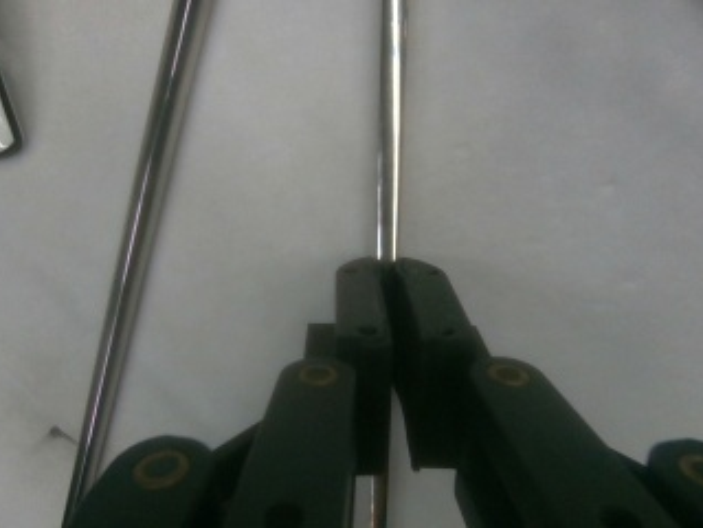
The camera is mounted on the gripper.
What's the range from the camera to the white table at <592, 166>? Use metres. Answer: approx. 0.11 metres
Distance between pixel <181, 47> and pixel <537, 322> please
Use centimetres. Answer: approx. 10 centimetres
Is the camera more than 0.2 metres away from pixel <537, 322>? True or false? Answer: false
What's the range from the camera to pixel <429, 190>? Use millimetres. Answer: approx. 108 millimetres
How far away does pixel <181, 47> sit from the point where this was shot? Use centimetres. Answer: approx. 11 centimetres
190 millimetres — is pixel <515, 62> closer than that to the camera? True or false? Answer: true
